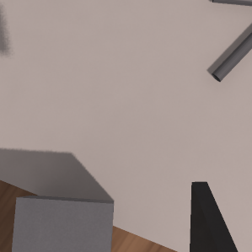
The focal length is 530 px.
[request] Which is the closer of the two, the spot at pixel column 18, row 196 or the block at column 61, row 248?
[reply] block at column 61, row 248
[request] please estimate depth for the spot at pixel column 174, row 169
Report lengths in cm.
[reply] 25.0
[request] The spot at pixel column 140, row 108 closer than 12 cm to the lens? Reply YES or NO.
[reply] NO
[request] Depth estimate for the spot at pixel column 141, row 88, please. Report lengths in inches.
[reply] 10.0
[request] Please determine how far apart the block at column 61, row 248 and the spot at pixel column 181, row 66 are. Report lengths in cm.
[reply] 10.3
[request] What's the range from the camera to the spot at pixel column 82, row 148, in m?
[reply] 0.250
